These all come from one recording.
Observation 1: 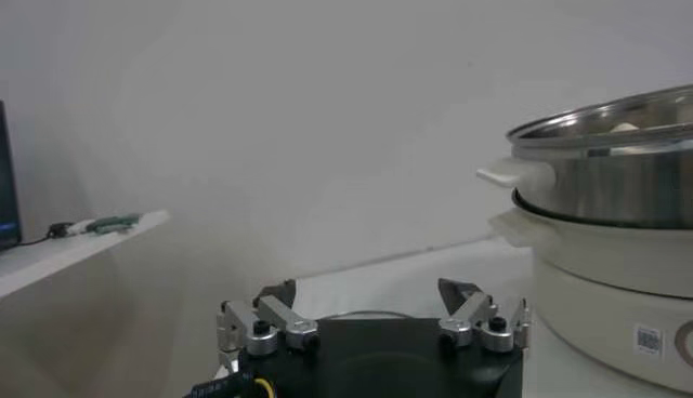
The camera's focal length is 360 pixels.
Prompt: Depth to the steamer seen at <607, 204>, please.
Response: 28.0 cm

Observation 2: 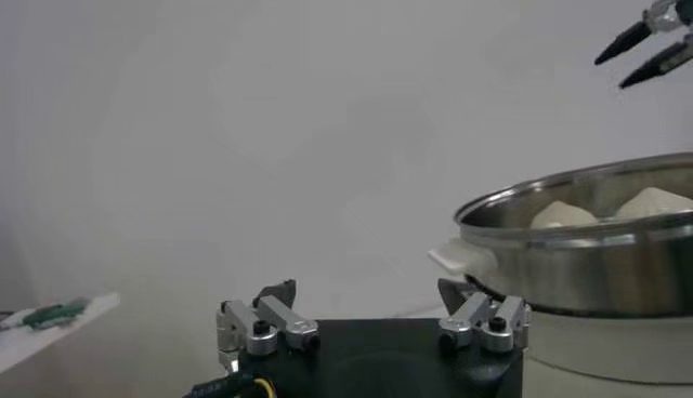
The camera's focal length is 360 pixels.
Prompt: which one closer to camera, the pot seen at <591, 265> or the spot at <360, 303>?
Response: the pot seen at <591, 265>

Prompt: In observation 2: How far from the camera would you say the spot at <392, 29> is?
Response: 66.5 cm

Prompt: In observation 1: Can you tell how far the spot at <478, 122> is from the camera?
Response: 65.6 cm

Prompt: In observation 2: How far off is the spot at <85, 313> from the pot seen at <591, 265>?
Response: 62.0 cm

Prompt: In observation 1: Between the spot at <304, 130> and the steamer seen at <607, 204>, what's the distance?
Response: 51.1 cm

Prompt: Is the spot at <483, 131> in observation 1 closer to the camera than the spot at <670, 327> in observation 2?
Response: no

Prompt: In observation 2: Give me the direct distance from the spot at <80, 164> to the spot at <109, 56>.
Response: 21.1 cm

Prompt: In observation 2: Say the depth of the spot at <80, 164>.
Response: 67.4 cm

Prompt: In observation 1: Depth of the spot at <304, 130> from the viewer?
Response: 68.0 cm

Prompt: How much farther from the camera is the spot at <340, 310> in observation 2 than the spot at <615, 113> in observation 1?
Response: 25.2 cm

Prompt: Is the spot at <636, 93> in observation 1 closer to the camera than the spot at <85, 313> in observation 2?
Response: no

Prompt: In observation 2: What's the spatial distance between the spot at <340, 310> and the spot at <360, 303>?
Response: 4.2 cm

